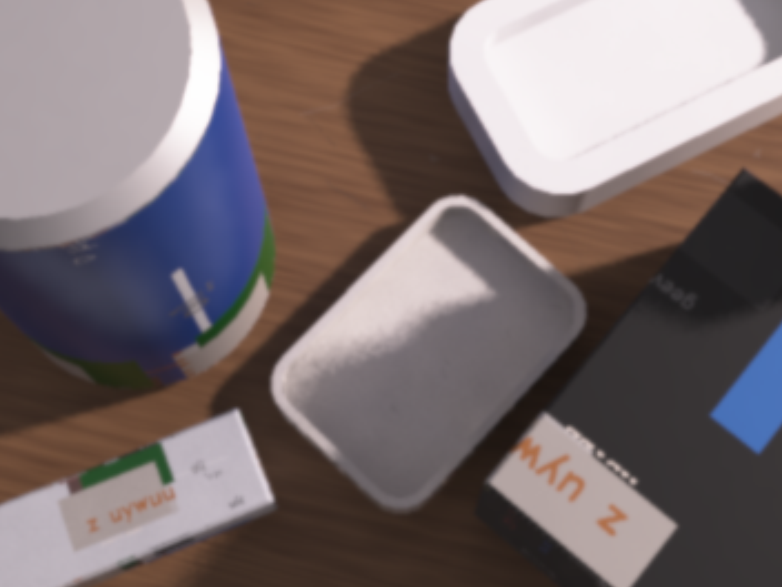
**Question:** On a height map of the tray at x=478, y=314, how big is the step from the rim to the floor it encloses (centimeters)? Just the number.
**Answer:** 0.8

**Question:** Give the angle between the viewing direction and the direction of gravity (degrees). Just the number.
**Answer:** 15

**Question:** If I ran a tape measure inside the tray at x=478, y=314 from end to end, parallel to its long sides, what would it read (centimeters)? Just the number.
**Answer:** 6.5

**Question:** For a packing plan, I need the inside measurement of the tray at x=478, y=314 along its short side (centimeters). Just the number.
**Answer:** 4.3

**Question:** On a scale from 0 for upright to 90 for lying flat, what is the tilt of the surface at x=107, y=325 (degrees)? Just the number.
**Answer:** 0

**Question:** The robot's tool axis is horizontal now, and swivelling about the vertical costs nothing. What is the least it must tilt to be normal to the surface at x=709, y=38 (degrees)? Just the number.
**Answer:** 90

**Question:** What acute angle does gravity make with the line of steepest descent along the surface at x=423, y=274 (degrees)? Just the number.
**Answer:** 90

